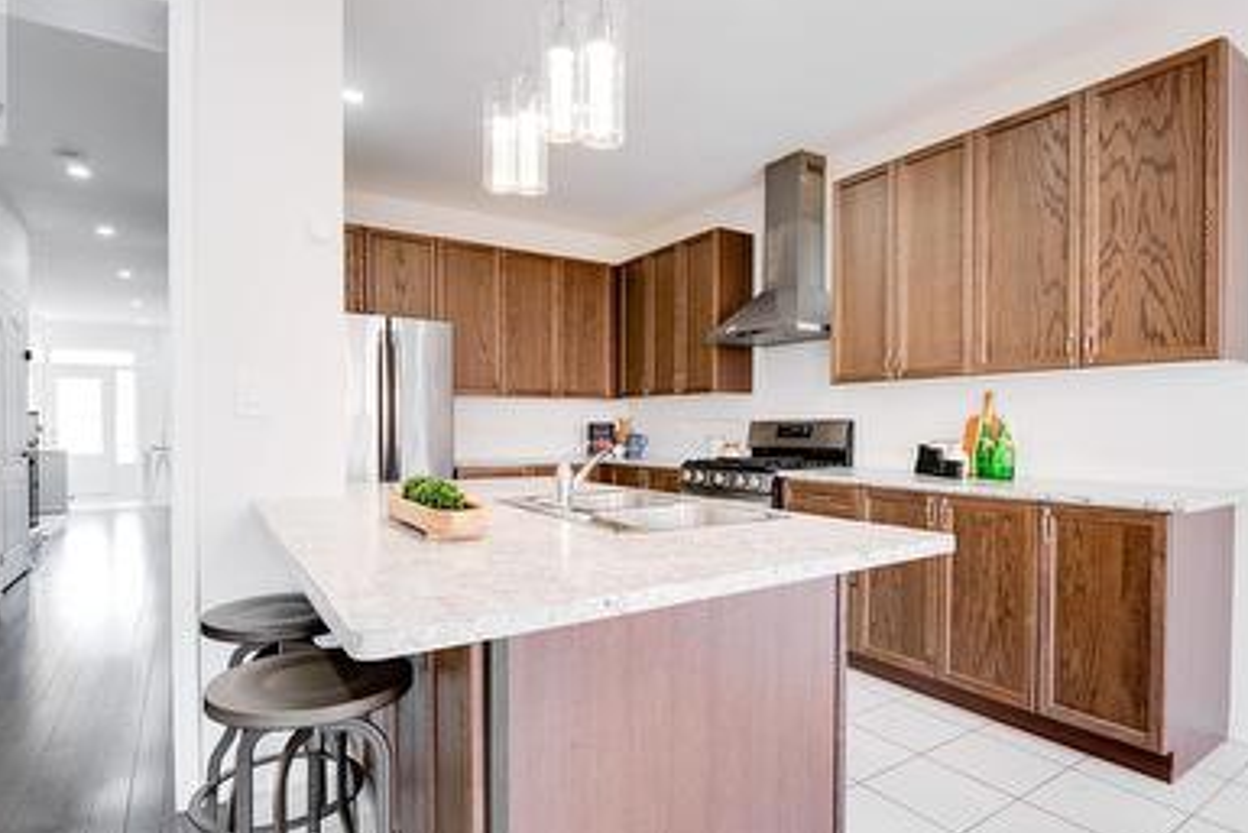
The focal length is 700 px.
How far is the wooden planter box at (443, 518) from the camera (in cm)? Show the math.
Edge pixels: (388, 514), (487, 525)
True size ≈ 23.3 cm
Size in the image = √((487 - 388)² + (525 - 514)²) = 100 px
Distance from the camera = focal length × true size / size in the image = 700 × 23.3 / 100 = 163.1 cm
